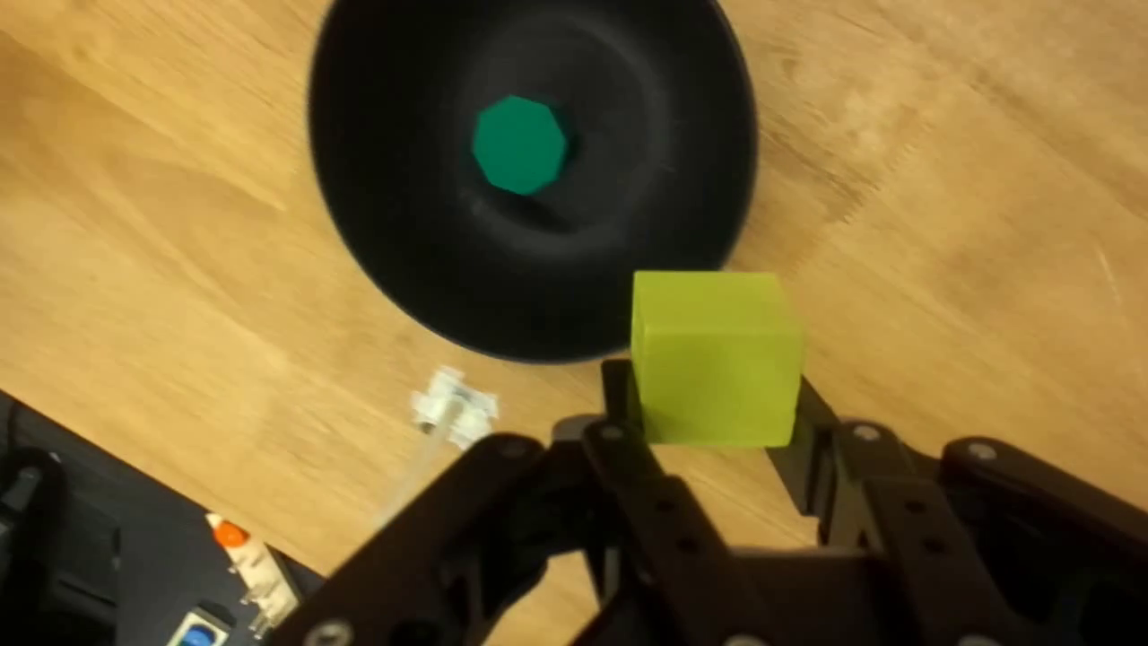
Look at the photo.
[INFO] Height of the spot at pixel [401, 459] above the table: 0 mm
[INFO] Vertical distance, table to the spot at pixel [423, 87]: 17 mm
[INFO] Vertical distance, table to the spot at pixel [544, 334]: 53 mm
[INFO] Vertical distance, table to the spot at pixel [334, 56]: 62 mm
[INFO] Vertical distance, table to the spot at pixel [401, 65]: 31 mm
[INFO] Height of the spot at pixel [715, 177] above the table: 38 mm
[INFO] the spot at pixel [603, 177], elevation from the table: 0 mm
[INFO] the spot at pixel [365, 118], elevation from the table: 43 mm
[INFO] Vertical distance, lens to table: 312 mm
